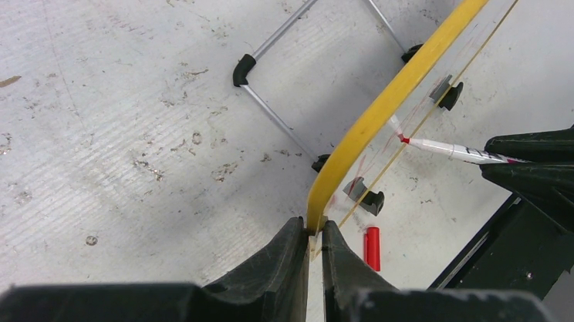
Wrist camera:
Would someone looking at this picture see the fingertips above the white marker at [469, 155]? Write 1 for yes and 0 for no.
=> 0
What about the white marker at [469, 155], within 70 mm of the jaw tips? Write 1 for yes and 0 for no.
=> 0
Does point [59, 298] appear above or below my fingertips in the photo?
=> below
